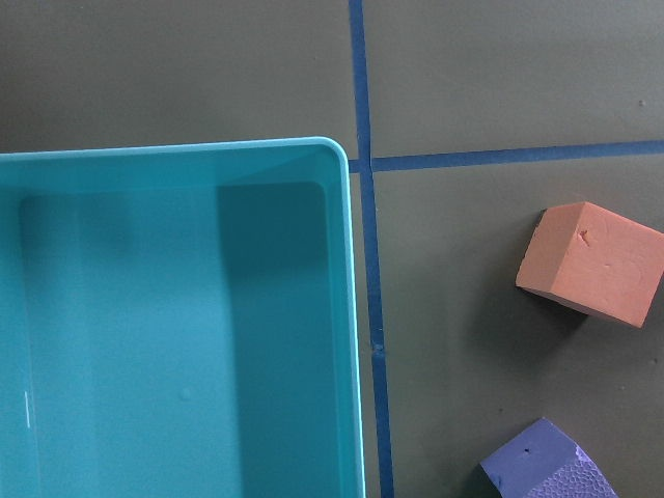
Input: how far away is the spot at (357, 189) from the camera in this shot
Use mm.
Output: 356 mm, roughly.
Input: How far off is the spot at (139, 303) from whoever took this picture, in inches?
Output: Roughly 13.8 in.
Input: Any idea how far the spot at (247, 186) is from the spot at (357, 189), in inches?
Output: I get 3.2 in.
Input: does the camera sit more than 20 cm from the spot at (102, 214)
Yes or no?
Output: yes
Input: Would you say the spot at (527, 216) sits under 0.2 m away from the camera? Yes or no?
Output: no
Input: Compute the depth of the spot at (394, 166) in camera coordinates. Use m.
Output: Estimated at 0.355 m.
